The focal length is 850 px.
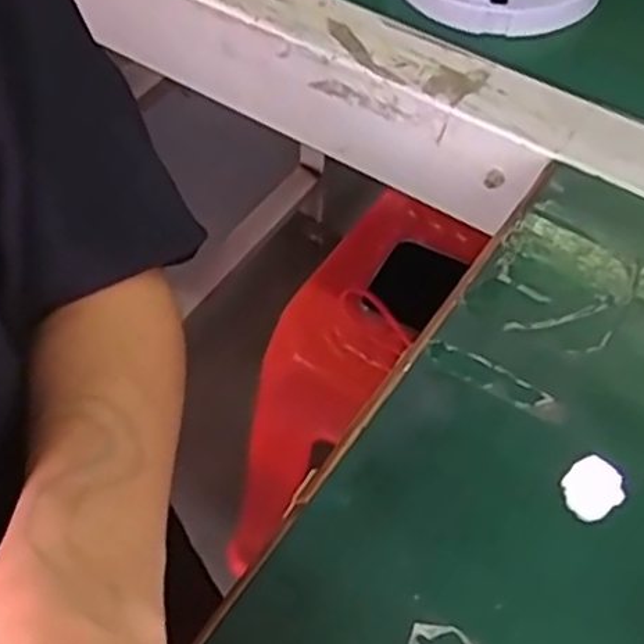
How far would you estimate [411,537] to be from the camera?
0.853 feet

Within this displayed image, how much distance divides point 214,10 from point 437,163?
13.0cm

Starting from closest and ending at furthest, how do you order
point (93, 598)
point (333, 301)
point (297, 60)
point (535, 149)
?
point (93, 598), point (535, 149), point (297, 60), point (333, 301)

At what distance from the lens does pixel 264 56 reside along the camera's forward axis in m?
0.407

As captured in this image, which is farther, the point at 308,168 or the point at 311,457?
the point at 308,168

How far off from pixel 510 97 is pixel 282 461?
18.04 inches

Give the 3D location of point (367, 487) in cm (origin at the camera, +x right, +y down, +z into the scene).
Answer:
(1.4, 5.3, 26.9)

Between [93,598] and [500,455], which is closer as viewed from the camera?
[93,598]

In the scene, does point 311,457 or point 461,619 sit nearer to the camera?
point 461,619

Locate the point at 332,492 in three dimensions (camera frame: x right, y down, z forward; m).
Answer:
(0.003, 0.054, 0.267)

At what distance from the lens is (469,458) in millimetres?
276

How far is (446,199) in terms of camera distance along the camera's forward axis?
1.311ft

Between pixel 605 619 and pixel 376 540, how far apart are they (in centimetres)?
7.1

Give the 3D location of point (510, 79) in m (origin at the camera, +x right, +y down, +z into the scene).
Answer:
(0.082, -0.105, 0.375)

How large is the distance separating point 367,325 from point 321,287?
5.3 centimetres

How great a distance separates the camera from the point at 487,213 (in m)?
0.388

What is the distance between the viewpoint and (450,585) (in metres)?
0.253

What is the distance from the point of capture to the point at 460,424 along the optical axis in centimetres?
28.2

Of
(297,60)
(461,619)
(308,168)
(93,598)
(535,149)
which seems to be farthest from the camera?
(308,168)

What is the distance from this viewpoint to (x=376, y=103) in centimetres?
38.6

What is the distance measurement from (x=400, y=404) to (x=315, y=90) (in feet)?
0.602

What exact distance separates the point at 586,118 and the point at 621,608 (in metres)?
0.205

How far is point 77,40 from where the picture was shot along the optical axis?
280 millimetres
